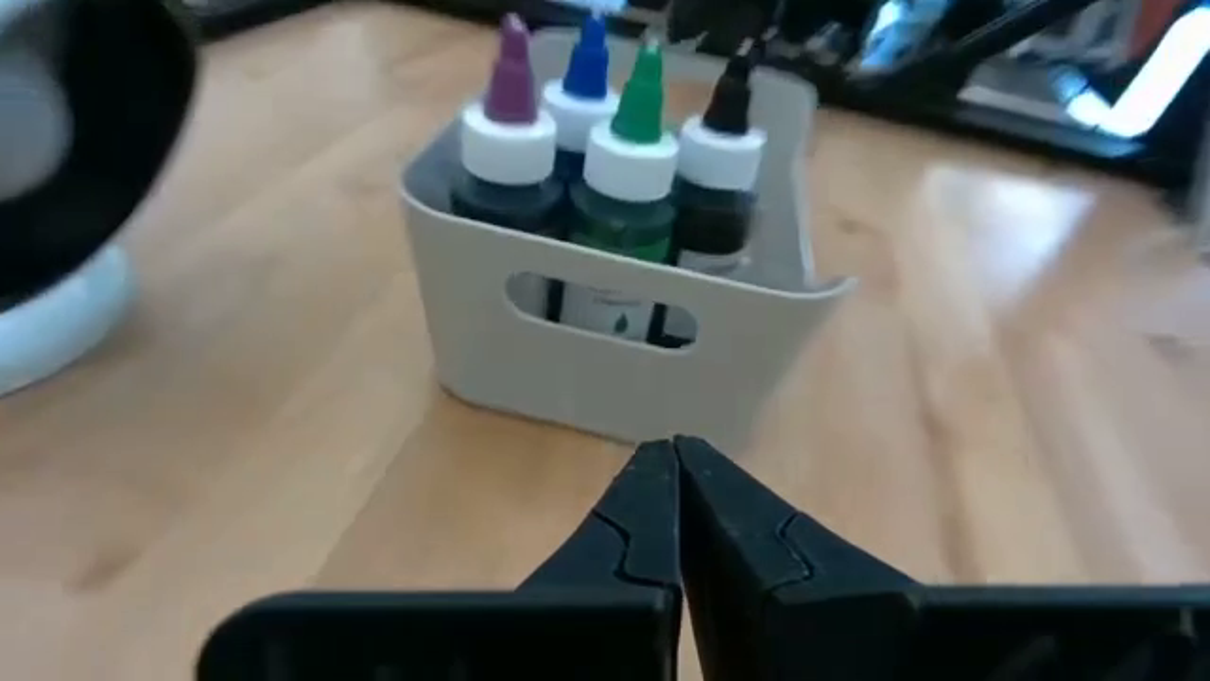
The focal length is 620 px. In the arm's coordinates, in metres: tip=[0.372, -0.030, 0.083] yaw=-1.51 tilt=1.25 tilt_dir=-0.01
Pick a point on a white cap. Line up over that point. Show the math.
White cap: pixel (505, 148)
Spot straight below the gripper: (583, 673)
Error right in the image ~ -0.042 m
Error up in the image ~ 0.096 m
Image right, in the arm's axes = (cos(yaw), sin(yaw)) = (cos(-1.51), sin(-1.51)) = (0.061, -0.998)
Image up, in the arm's axes = (-sin(yaw), cos(yaw)) = (0.998, 0.061)
Move = error right * image right + error up * image up = -0.042 * (0.061, -0.998) + 0.096 * (0.998, 0.061) = (0.093, 0.048) m
Goal = tip + move = (0.372, -0.030) + (0.093, 0.048) = (0.465, 0.018) m
Distance to move = sqrt(0.093**2 + 0.048**2) = 0.105 m
Lined up already (within 0.02 m)? 0.105 >= 0.02, so no
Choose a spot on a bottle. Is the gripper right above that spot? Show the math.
Bottle: pixel (624, 210)
Spot straight below the gripper: (583, 673)
Error right in the image ~ -0.006 m (measured parallel to the ground, though from here the point appears right of the landing spot)
Error up in the image ~ 0.093 m
Image right, in the arm's axes = (cos(yaw), sin(yaw)) = (cos(-1.51), sin(-1.51)) = (0.061, -0.998)
Image up, in the arm's axes = (-sin(yaw), cos(yaw)) = (0.998, 0.061)
Move = error right * image right + error up * image up = -0.006 * (0.061, -0.998) + 0.093 * (0.998, 0.061) = (0.092, 0.012) m
Goal = tip + move = (0.372, -0.030) + (0.092, 0.012) = (0.464, -0.018) m
Distance to move = sqrt(0.092**2 + 0.012**2) = 0.093 m
Lined up (within 0.02 m)? 0.093 >= 0.02, so no
